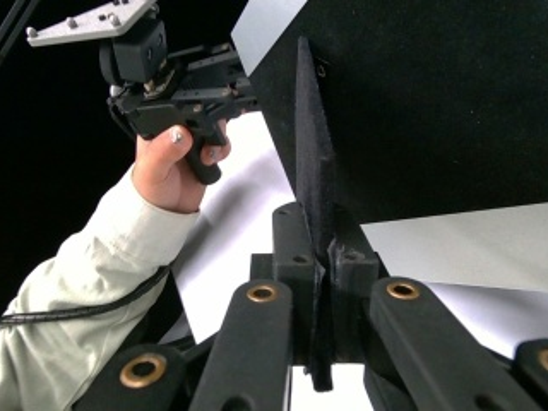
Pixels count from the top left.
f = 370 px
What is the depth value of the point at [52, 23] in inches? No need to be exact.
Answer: 36 inches
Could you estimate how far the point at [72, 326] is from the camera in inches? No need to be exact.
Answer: 15 inches
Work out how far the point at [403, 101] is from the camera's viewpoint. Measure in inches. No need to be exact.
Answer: 4 inches
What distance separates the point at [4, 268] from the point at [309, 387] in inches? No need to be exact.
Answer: 50 inches
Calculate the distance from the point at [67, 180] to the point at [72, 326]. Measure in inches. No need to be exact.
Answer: 34 inches
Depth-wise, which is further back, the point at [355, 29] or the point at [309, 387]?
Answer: the point at [309, 387]
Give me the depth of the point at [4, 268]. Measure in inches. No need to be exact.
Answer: 45 inches
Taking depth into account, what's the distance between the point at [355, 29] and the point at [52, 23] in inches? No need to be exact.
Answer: 42 inches
